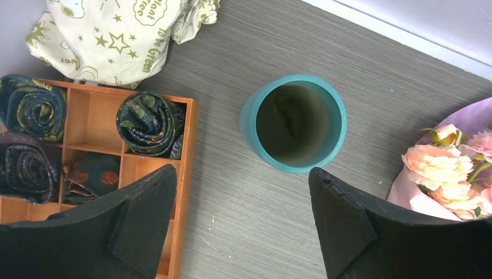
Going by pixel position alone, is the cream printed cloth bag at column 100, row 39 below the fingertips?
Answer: No.
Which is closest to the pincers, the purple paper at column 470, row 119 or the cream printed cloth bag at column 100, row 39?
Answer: The cream printed cloth bag.
